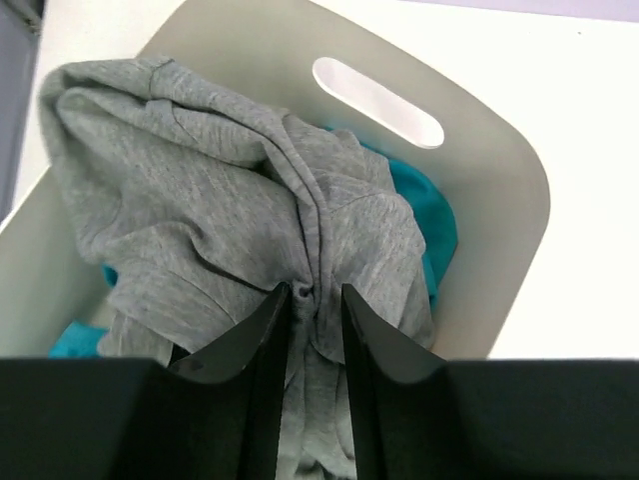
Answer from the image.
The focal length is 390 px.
**Which side, left or right, should the arm veer to avoid clipping the white basket at pixel 498,199?
(A) left (B) right**
(A) left

**From the point of view of a person staring straight into this camera, is the teal cloth at pixel 424,211 toward their right or left?
(A) right (B) left**
(B) left

**Viewed in portrait after a clockwise quarter-turn, does the white basket at pixel 498,199 lie toward the bottom or top?
(A) top (B) bottom**
(B) bottom

**If you were aiming the camera, would you swing it right or left to put the grey t-shirt at pixel 199,199 dead centre?
(A) right (B) left**
(B) left

